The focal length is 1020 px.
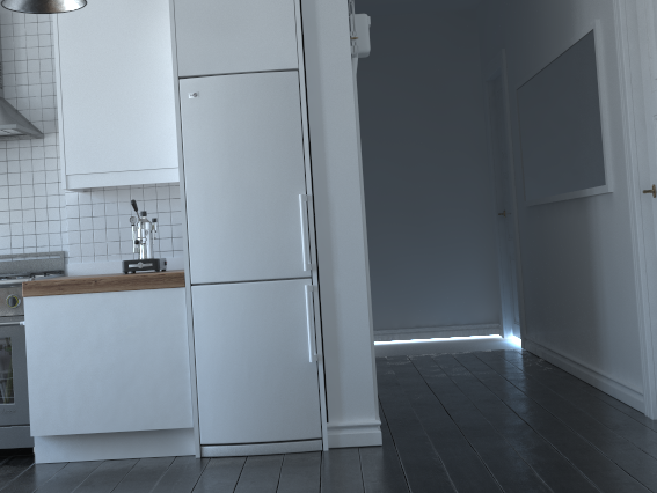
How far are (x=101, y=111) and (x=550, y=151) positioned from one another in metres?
3.22

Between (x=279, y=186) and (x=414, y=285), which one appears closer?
(x=279, y=186)

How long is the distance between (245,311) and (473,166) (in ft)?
17.5

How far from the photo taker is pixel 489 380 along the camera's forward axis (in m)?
6.82

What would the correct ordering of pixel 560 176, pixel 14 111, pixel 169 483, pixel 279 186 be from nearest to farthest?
pixel 169 483
pixel 279 186
pixel 14 111
pixel 560 176

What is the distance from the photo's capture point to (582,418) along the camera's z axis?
17.4ft

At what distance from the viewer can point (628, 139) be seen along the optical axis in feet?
17.0

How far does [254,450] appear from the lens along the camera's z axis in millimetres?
4820

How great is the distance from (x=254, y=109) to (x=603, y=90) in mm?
2032

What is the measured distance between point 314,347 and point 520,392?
1.89 m

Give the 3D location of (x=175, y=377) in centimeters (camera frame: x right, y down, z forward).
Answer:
(-73, 62, 484)

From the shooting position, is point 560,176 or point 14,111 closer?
point 14,111

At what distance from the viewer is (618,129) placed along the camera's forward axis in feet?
17.9

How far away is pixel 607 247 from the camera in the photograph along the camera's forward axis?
5.82 m

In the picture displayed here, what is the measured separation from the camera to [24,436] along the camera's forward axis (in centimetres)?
502

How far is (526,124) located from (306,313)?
349 cm

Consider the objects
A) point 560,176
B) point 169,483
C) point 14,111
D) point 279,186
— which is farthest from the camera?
point 560,176

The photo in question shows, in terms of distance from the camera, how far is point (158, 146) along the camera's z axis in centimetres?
515

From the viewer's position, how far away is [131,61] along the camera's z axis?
515 cm

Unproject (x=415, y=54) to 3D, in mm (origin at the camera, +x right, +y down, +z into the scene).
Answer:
(827, -1832, 9708)

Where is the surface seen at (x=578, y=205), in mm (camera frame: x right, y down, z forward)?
(1549, -259, 6404)

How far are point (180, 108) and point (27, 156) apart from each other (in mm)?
1292

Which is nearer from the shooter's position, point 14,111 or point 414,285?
point 14,111
